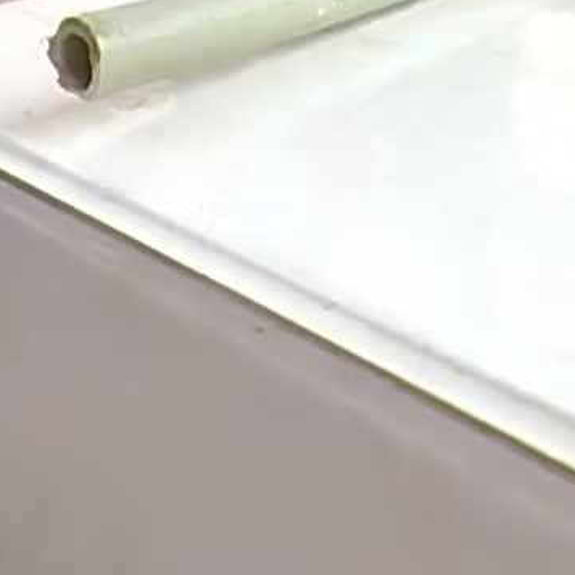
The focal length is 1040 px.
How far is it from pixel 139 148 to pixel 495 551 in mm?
151

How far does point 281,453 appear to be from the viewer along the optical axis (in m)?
0.216

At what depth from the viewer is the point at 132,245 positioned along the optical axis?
8.63 inches

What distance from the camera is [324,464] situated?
20.2 cm

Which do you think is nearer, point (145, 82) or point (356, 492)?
point (356, 492)

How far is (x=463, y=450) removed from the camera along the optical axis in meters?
0.169

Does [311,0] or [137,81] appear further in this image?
[311,0]

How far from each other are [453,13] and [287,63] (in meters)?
0.070

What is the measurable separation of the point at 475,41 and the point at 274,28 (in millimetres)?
79

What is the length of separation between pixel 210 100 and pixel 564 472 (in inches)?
6.28

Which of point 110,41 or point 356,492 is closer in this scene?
point 356,492

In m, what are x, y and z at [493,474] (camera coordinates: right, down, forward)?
(0.033, 0.030, 0.166)

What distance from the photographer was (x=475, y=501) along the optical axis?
17.3cm

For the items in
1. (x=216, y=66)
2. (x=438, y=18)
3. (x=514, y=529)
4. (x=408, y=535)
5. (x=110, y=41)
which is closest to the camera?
(x=514, y=529)

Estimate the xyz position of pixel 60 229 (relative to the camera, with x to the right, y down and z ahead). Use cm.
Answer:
(-5.2, -1.3, 23.6)

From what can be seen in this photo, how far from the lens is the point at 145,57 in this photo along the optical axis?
9.94 inches

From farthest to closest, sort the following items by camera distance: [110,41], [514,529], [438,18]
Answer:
[438,18]
[110,41]
[514,529]

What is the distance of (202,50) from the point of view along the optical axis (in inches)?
10.64

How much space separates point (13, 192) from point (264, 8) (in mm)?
85

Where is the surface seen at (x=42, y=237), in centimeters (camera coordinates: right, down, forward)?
(-5.8, -1.2, 24.4)

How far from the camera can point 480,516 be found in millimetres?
173

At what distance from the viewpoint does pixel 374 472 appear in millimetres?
189

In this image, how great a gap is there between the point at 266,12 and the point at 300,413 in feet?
0.413
